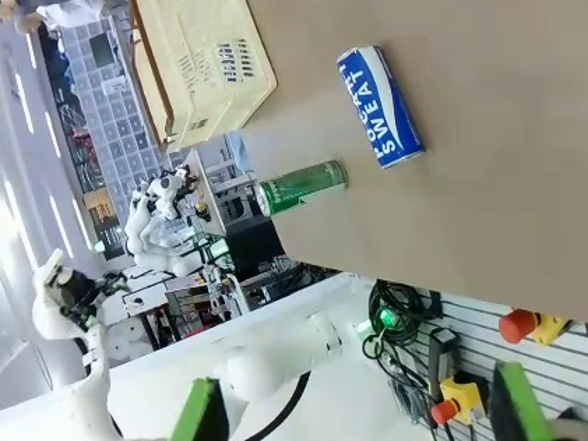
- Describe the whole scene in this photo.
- A brown tabletop holds two drink cans and a cream plastic basket, seen from a tilted camera with green-tipped gripper fingers at the bottom edge. Beyond the table is a bright indoor workspace with white robot arms, cables and equipment. Red and yellow push-button boxes sit near a white slatted surface.
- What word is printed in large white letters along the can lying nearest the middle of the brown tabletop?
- The large white lettering includes the word "SWEAT".
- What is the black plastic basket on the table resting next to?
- The basket is not black but cream or pale yellow, and it sits on the brown tabletop near the green can.
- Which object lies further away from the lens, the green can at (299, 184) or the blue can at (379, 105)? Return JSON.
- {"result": "green can"}
